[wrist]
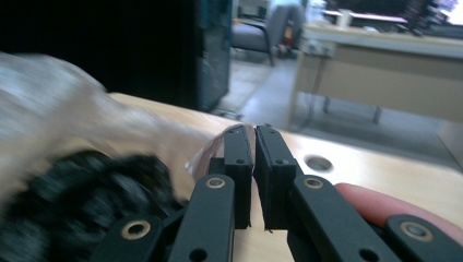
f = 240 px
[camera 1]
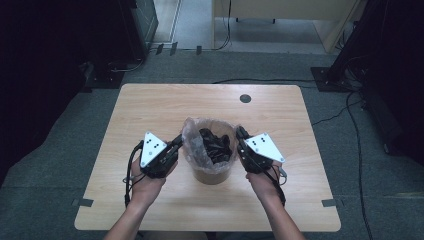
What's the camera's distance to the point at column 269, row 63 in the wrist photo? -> roughly 3.30 m
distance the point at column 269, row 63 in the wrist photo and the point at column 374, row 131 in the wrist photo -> roughly 1.83 m
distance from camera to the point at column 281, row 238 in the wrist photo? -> roughly 0.29 m
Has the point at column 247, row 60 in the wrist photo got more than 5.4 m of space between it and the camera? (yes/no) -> no
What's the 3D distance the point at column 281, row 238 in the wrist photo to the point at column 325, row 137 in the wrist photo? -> roughly 1.57 m
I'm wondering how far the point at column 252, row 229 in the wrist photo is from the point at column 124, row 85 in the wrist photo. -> roughly 1.48 m
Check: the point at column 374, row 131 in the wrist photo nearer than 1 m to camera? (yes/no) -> no
